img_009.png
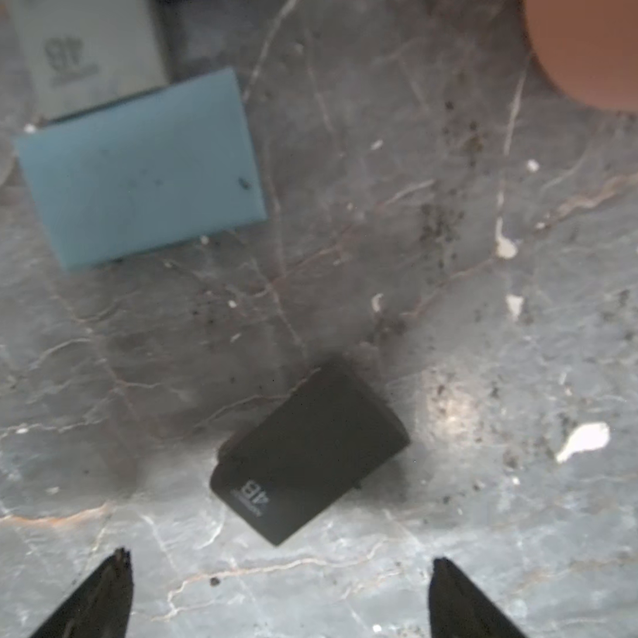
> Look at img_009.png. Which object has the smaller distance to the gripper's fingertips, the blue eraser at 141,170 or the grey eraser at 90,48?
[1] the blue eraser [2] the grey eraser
[1]
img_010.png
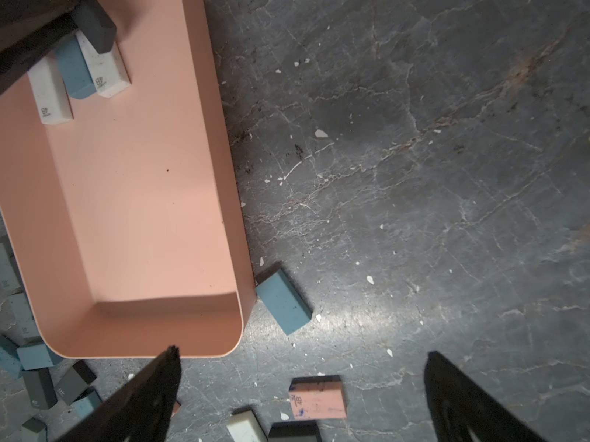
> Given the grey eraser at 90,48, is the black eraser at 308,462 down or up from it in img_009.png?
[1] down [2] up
[1]
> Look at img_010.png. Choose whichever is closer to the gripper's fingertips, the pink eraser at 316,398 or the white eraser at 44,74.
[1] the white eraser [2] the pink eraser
[2]
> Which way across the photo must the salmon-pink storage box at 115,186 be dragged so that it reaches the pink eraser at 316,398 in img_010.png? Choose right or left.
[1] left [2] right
[2]
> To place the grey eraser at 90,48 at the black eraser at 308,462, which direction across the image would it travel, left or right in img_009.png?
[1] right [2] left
[1]
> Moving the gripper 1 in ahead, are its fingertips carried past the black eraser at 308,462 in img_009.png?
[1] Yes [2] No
[1]
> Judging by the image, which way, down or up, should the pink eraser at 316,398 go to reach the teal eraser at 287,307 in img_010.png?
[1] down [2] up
[2]
